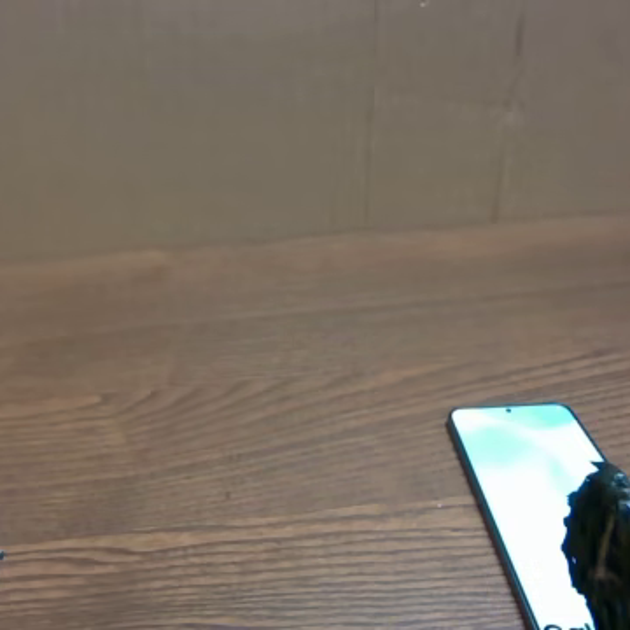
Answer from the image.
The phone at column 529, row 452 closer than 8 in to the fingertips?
no
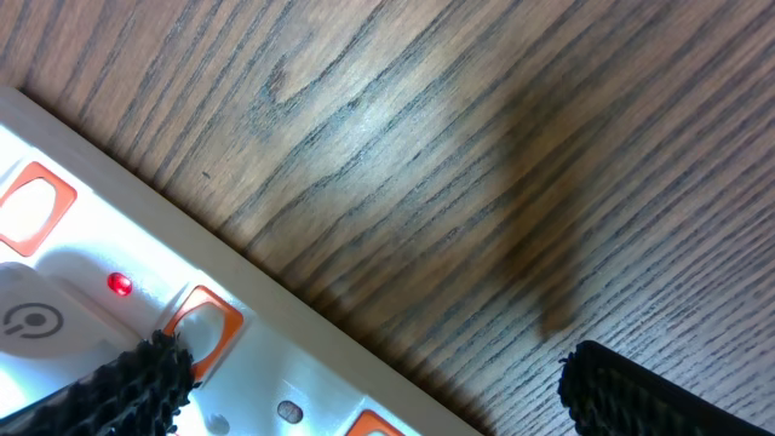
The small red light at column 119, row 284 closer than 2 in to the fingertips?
no
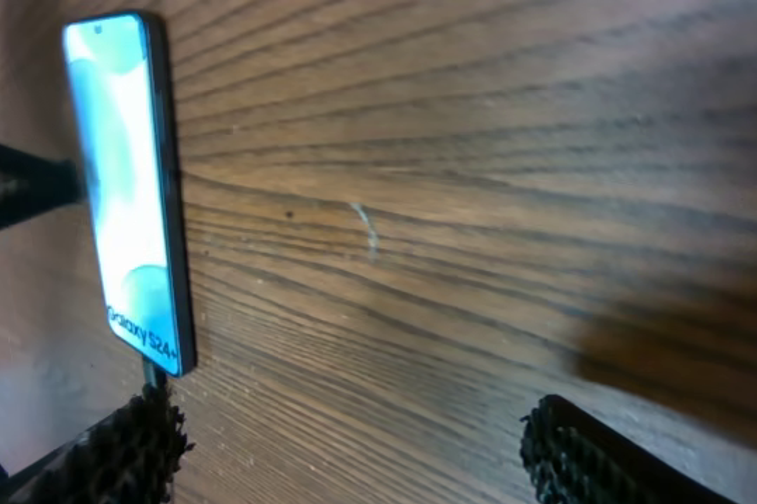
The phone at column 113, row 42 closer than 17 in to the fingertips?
yes
